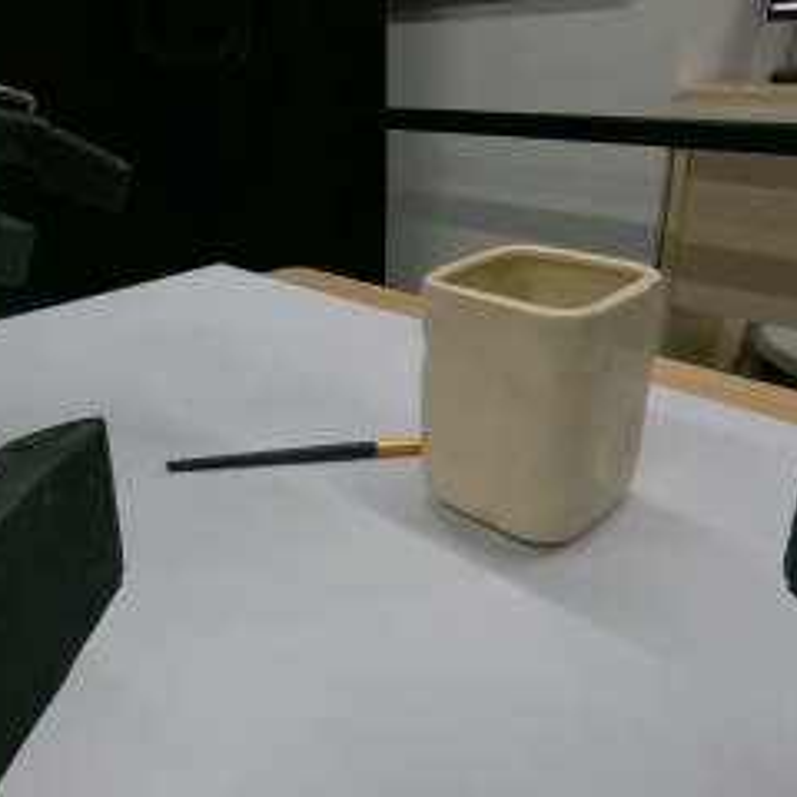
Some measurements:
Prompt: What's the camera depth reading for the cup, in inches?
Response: ~10.1 inches

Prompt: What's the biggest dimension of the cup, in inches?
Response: ~5.3 inches

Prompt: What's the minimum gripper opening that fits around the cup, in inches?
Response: ~3.7 inches

